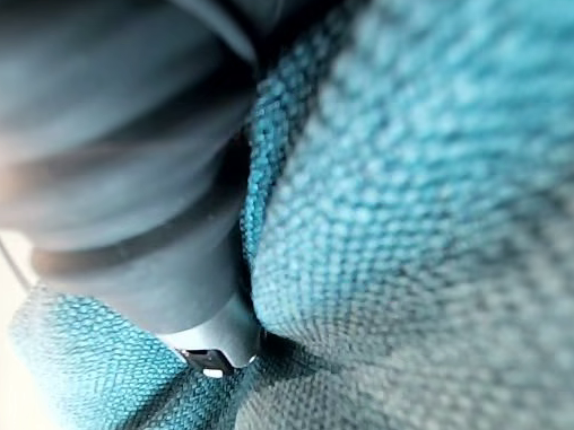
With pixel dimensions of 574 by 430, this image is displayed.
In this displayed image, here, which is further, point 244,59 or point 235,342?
point 235,342

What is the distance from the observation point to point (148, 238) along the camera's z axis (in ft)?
0.21

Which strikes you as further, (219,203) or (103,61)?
(219,203)

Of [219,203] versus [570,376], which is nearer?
[570,376]

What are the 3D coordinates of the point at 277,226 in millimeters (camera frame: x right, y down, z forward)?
(-2, 2, 67)

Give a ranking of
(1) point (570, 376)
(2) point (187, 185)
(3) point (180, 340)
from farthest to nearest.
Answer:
1. (3) point (180, 340)
2. (2) point (187, 185)
3. (1) point (570, 376)

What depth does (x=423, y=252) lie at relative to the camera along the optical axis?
5.9 cm

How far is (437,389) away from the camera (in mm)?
56

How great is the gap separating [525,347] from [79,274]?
0.07 meters

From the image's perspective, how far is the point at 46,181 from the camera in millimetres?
52

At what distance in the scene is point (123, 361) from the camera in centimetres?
8.7

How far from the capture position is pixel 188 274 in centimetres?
7.4

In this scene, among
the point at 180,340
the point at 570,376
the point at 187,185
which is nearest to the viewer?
the point at 570,376

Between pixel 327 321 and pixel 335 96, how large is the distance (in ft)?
0.14

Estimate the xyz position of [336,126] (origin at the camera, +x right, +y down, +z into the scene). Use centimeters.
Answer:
(0.7, -1.3, 5.4)

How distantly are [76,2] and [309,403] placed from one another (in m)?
0.08

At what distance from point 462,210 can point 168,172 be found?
4.8 centimetres

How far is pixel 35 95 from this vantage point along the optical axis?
43 mm

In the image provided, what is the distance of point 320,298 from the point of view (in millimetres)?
69

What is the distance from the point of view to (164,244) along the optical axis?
64 mm

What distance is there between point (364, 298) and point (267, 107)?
4.0cm

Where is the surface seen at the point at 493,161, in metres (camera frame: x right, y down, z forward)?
(0.029, -0.007, 0.052)
